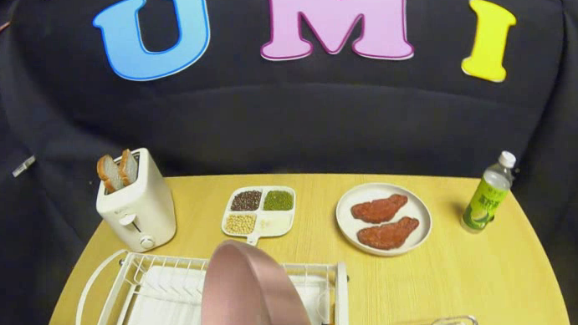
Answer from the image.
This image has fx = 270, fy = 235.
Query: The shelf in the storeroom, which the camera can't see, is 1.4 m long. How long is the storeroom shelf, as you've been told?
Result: 1.4 m
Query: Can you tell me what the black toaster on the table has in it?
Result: The toaster is white, not black, and it has slices of bread in it.
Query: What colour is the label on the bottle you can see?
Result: Green
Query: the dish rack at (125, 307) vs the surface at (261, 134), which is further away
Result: the surface at (261, 134)
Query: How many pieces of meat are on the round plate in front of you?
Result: Two
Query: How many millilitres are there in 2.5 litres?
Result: 2,500 millilitres
